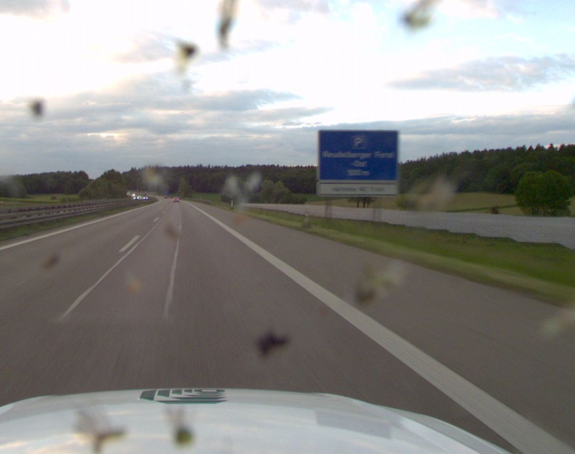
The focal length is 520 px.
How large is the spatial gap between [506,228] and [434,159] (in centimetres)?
6716

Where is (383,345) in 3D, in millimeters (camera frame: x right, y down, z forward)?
(900, 1161, 5646)

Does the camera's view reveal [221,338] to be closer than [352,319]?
Yes

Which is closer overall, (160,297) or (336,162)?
(160,297)

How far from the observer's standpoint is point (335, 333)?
5931 millimetres

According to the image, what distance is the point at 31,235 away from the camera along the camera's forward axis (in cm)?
2005

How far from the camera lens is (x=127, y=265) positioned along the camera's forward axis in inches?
433

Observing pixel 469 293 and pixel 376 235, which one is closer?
pixel 469 293

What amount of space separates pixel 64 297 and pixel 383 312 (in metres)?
4.51

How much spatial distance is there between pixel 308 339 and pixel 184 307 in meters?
2.08

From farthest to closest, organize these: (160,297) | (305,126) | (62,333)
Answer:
(305,126) → (160,297) → (62,333)

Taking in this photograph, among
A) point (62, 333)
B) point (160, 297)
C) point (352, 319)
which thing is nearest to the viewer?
point (62, 333)

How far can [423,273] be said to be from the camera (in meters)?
10.6

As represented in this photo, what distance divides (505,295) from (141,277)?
589 centimetres

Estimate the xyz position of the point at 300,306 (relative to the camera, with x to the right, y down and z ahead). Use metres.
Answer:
(0.10, 1.05, 7.32)

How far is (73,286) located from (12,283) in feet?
4.29

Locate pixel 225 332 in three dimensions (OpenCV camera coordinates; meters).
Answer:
(-0.72, 1.15, 5.81)

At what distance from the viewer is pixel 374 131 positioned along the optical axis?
87.7ft

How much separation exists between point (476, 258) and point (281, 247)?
488 cm

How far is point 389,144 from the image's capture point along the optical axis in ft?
88.4

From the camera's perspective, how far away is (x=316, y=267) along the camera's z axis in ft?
36.4

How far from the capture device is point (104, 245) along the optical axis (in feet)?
51.6

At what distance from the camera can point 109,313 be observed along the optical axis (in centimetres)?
648
